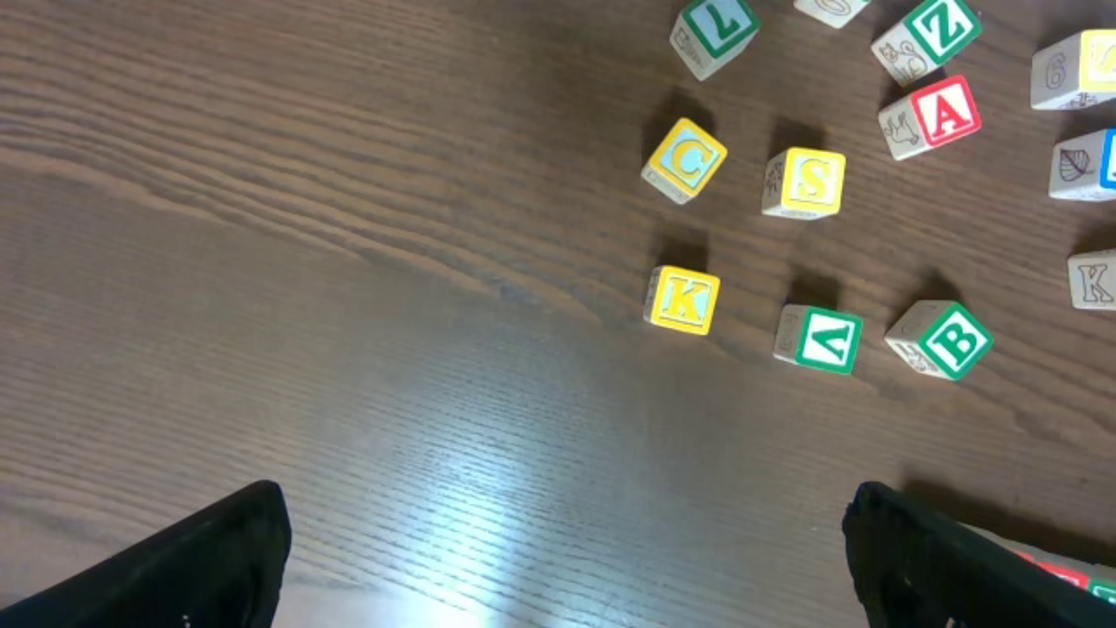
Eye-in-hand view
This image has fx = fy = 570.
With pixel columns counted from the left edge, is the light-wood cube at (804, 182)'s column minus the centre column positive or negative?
Positive.
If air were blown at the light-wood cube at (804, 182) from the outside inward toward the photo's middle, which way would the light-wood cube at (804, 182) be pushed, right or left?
Left.
